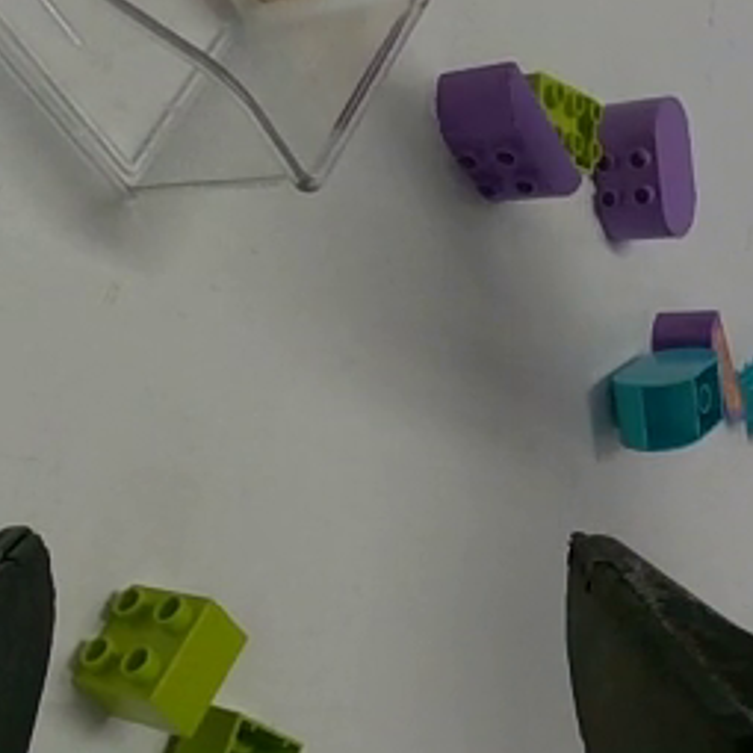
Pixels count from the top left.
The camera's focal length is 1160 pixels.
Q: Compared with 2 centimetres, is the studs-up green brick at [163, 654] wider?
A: Yes
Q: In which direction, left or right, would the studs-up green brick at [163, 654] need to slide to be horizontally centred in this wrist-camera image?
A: Right
